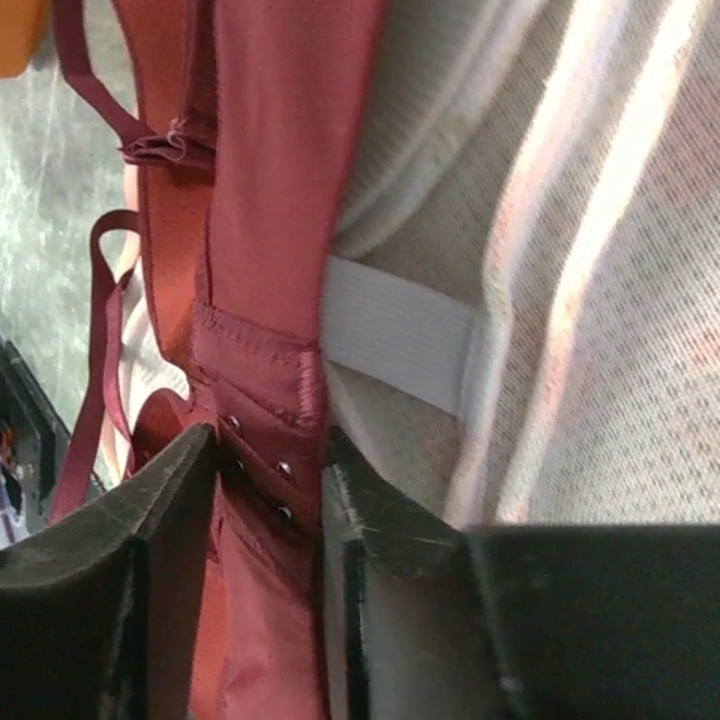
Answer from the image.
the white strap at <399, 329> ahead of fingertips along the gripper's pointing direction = 2.9 cm
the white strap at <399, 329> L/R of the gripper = right
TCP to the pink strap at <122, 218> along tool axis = 14.1 cm
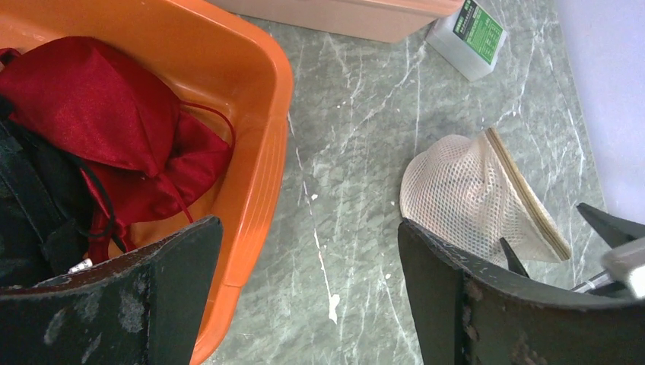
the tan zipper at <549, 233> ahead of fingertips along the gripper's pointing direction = 8.3 cm
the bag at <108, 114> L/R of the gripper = left
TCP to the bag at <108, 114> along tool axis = 12.6 cm
